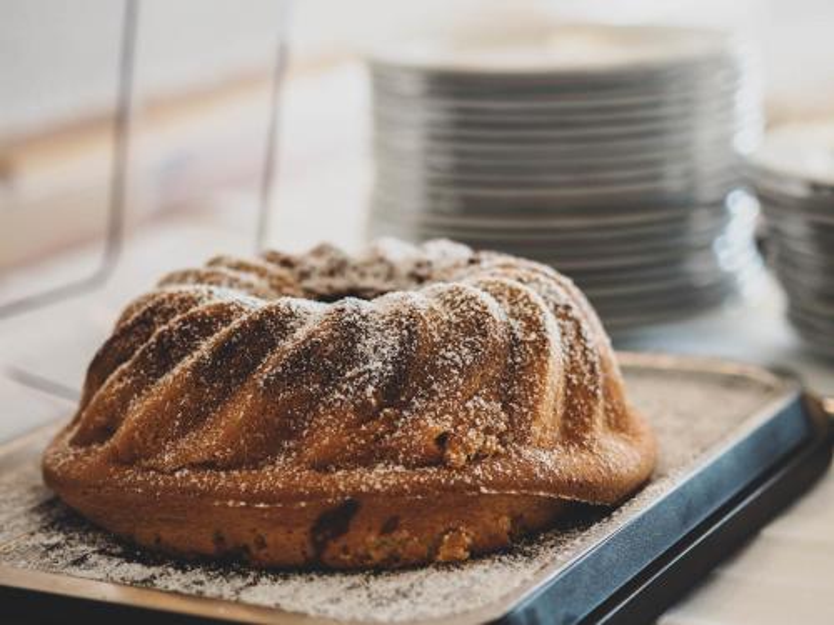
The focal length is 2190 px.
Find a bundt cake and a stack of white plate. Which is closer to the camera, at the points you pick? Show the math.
Bundt cake: pixel (349, 410), depth ≈ 84.6 cm
Stack of white plate: pixel (576, 159), depth ≈ 118.2 cm
Compare the depths: 84.6 < 118.2
Answer: bundt cake
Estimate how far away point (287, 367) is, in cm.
85.5
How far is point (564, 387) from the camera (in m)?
0.897
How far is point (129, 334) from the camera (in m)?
0.925
